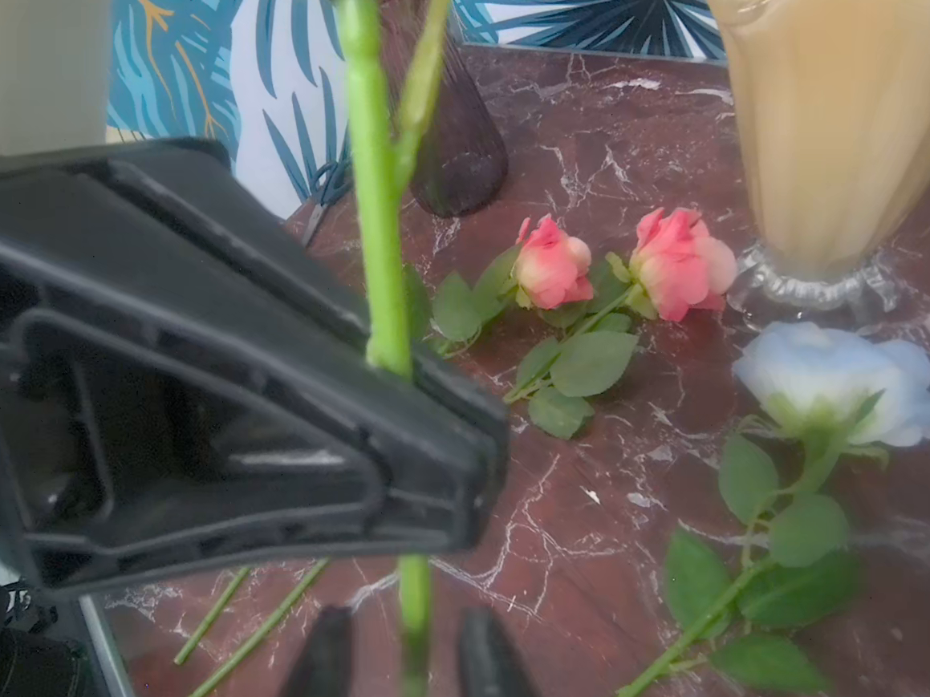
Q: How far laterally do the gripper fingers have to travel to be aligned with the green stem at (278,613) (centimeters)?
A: 8.7 cm left
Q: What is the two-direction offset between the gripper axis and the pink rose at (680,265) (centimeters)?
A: 18.4 cm right; 4.2 cm down
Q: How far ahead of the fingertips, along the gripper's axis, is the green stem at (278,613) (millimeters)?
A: 190 mm
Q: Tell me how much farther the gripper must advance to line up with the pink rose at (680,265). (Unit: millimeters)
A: 279 mm
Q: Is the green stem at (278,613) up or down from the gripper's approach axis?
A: down
